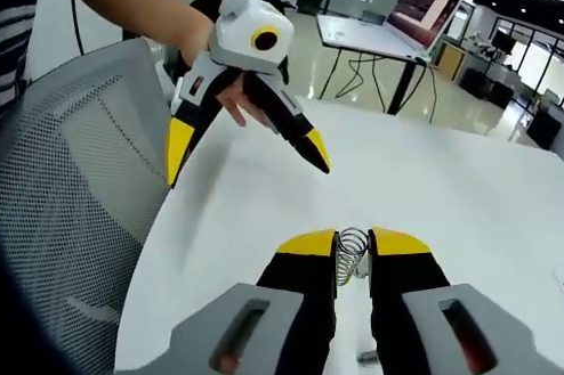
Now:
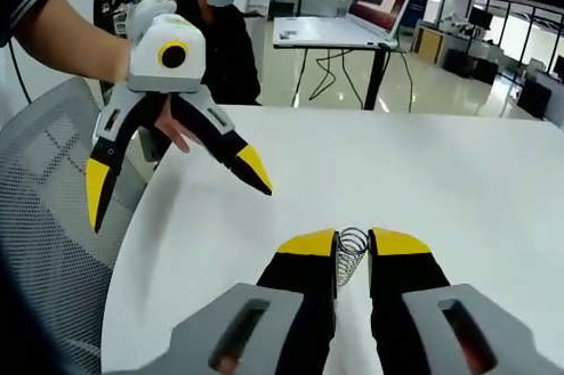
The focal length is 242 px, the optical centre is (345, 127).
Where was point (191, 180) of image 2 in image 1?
[237, 153]
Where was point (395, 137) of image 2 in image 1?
[419, 143]
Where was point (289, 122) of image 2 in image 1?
[327, 115]
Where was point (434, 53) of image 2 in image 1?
[453, 69]
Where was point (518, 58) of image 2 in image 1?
[534, 87]
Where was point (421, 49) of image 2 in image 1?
[441, 64]
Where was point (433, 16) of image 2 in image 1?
[457, 33]
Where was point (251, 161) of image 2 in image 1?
[317, 142]
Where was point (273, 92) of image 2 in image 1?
[297, 84]
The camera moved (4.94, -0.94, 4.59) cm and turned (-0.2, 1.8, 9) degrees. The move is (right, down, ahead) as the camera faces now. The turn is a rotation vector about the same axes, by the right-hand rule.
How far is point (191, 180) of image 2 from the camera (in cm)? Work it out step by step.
Match in image 1: (237, 153)
Lens distortion: too large to triangulate
Depth ≈ 26.9 cm
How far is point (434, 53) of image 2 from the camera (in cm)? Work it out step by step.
Match in image 1: (453, 69)
Lens distortion: too large to triangulate
Depth ≈ 436.9 cm
